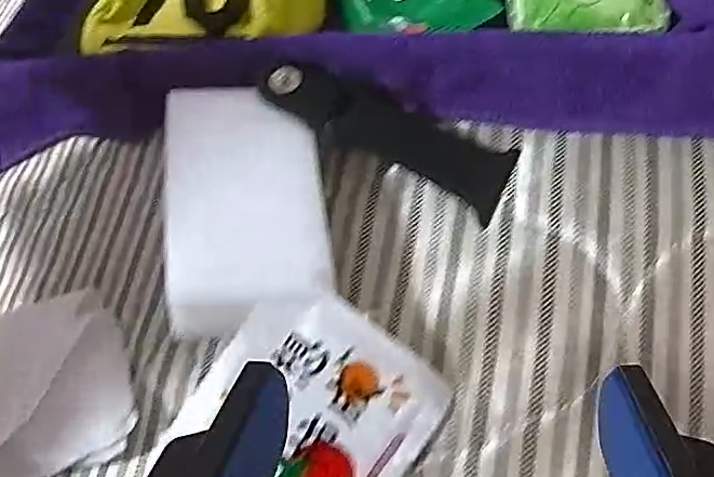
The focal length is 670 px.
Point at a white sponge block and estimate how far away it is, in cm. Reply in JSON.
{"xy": [242, 219], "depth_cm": 19.4}
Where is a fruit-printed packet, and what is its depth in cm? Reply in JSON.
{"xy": [323, 424], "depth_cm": 17.8}
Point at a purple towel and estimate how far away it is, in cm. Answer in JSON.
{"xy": [604, 100], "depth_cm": 21.7}
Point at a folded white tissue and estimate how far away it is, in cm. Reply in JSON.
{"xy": [21, 402], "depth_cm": 21.8}
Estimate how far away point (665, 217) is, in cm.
20.8
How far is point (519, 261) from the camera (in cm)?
21.2
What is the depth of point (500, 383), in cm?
19.4
